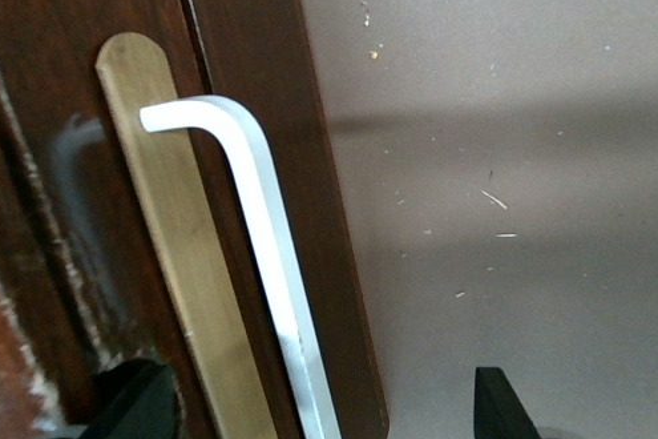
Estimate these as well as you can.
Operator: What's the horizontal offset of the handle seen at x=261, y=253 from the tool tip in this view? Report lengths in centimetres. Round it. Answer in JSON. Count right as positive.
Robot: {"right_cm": -2}
